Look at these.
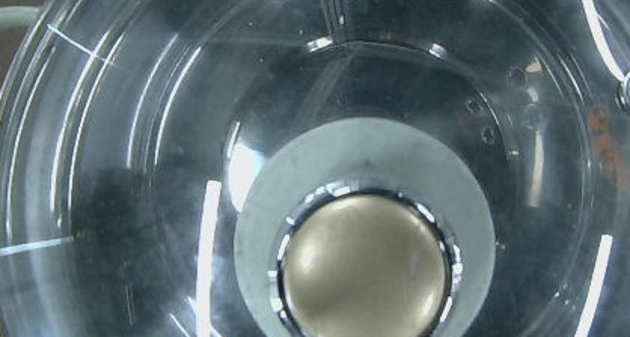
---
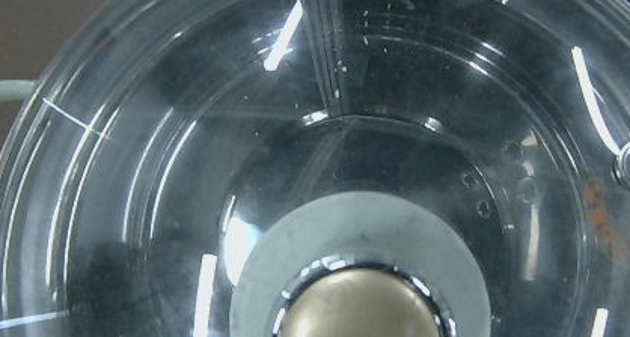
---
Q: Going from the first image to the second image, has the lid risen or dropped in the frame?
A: Dropped.
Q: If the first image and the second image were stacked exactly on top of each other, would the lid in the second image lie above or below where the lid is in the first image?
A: Below.
